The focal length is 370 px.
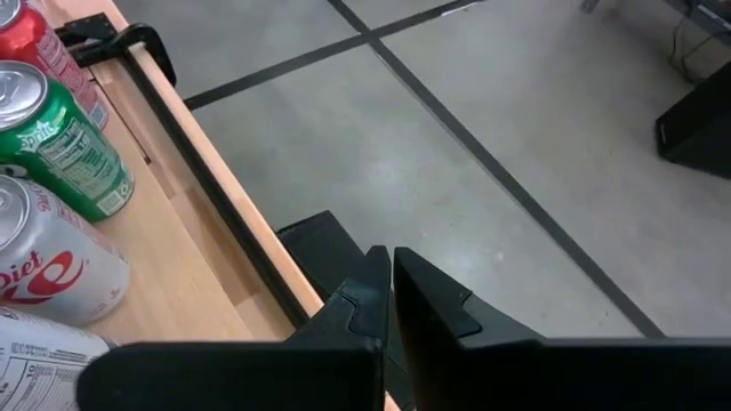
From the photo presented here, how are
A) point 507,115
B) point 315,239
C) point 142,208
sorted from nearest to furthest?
point 142,208 → point 315,239 → point 507,115

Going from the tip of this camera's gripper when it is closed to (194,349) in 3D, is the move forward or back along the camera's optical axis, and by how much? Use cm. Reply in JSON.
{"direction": "back", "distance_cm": 7.3}

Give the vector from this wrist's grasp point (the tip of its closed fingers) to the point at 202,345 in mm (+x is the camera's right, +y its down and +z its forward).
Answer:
(-26, -4, -73)

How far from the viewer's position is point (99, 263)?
0.774 ft

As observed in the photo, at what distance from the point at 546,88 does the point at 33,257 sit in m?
2.132

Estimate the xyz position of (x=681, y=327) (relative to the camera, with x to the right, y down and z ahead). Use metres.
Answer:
(1.199, 0.467, 1.386)

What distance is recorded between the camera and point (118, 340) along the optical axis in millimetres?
273

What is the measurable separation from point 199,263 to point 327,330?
0.918 feet

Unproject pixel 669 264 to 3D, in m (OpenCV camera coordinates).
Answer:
(1.254, 0.250, 1.502)

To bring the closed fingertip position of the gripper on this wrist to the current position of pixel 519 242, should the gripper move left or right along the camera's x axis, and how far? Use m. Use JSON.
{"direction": "right", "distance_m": 0.609}

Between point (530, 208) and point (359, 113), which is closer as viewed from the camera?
point (530, 208)

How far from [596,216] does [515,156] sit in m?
0.417

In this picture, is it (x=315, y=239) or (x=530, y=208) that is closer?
(x=315, y=239)

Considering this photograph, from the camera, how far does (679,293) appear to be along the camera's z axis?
1.445 metres

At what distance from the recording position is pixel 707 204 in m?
1.661

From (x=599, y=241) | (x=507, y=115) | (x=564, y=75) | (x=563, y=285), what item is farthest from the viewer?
(x=564, y=75)

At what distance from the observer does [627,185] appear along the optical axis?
166.3 centimetres

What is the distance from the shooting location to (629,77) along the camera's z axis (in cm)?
200.3

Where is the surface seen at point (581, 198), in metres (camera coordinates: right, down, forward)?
(0.950, -0.022, 1.602)

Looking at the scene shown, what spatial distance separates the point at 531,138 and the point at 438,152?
1.558 ft

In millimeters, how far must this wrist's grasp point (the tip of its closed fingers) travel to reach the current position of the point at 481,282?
1365

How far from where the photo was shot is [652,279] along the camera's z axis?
1.461 metres

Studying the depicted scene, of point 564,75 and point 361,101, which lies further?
point 564,75

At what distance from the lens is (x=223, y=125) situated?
61.77 inches

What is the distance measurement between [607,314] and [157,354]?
5.507 feet

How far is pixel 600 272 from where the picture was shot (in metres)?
1.451

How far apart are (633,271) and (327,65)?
1.598m
